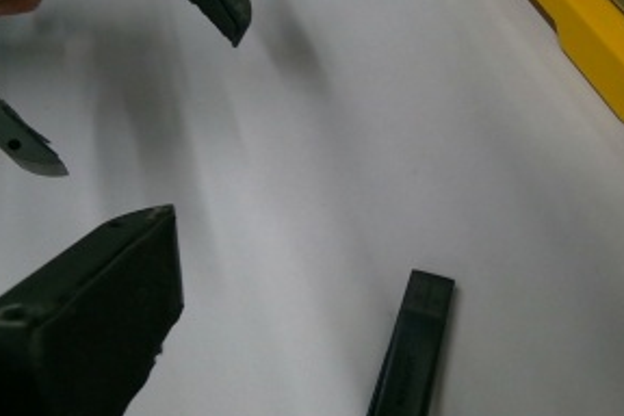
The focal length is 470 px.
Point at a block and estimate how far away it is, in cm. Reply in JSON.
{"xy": [408, 365], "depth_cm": 15.2}
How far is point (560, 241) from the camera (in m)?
0.178
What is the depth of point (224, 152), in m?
0.212
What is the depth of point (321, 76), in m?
0.230
